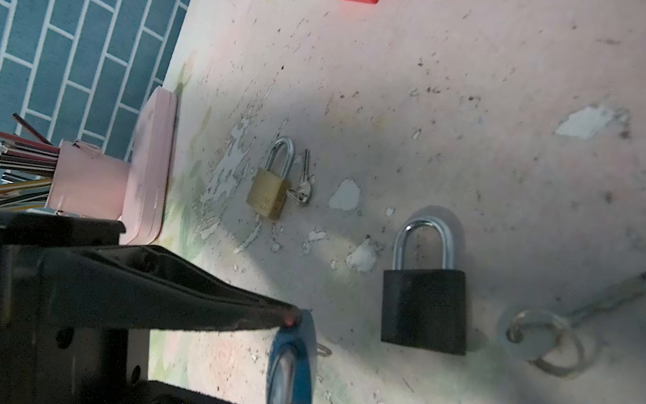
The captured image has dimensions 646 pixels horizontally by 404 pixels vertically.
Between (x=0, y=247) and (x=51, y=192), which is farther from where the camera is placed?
(x=51, y=192)

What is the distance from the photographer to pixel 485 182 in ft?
0.478

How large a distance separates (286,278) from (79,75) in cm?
54.6

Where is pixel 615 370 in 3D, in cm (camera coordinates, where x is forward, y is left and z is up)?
(10.7, -8.0, -4.4)

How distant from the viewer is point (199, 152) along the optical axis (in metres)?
0.363

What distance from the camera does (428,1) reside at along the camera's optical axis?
19.1 cm

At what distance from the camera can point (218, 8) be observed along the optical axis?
43.1 cm

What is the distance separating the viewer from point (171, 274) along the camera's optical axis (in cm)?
13.7

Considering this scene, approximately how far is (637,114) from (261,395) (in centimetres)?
20.5

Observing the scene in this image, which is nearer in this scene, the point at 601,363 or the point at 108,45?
the point at 601,363

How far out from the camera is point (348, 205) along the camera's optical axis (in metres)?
0.192

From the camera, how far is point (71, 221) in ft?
0.371

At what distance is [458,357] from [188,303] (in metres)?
0.100

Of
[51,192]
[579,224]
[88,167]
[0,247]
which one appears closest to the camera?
[0,247]

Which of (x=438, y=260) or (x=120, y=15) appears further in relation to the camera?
(x=120, y=15)

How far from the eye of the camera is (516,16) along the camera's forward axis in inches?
6.16

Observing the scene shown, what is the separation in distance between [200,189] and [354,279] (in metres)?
0.221

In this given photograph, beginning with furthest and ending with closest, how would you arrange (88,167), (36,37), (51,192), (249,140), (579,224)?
(36,37)
(88,167)
(51,192)
(249,140)
(579,224)

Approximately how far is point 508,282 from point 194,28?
50.6cm

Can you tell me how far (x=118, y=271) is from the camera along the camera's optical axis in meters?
0.099

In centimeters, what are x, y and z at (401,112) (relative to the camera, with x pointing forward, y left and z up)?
(18.4, -3.8, 4.1)

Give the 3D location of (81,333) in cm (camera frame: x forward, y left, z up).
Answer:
(10.7, 8.5, -4.3)

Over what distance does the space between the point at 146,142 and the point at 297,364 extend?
1.355 ft
